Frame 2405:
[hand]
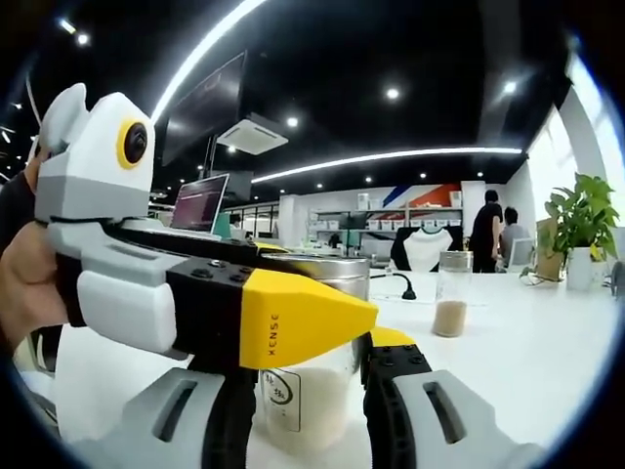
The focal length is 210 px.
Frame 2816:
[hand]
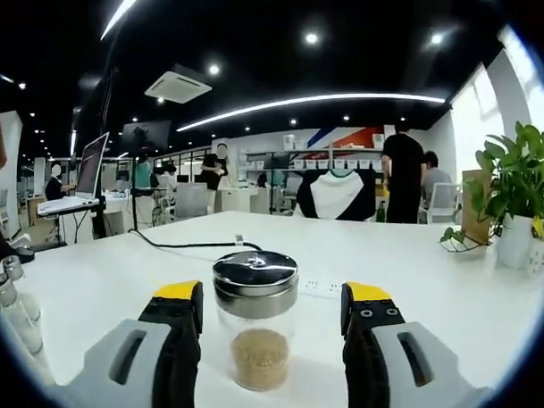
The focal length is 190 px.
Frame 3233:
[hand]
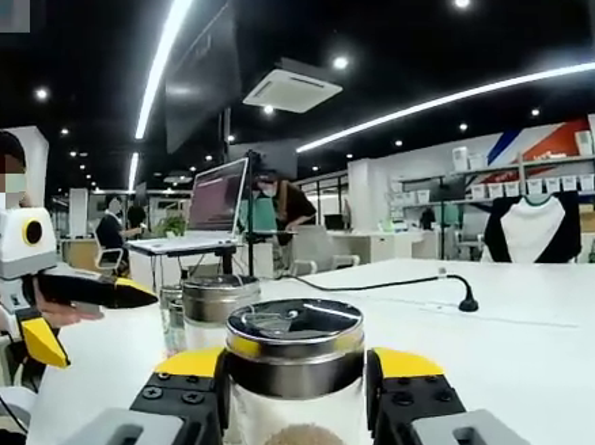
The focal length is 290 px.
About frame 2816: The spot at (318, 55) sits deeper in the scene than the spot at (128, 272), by 195 cm.
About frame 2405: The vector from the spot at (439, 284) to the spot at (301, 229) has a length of 525 cm.
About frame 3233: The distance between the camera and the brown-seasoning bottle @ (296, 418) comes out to 9 cm.
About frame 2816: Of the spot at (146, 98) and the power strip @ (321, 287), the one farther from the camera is the spot at (146, 98).
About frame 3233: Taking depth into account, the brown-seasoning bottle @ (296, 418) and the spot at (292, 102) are 379 cm apart.
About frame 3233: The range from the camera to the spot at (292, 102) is 351 cm.
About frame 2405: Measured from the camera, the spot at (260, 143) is 317 cm away.
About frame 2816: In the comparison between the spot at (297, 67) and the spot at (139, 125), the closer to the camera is the spot at (139, 125).
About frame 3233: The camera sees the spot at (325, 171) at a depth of 583 cm.
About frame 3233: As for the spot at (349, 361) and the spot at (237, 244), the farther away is the spot at (237, 244).
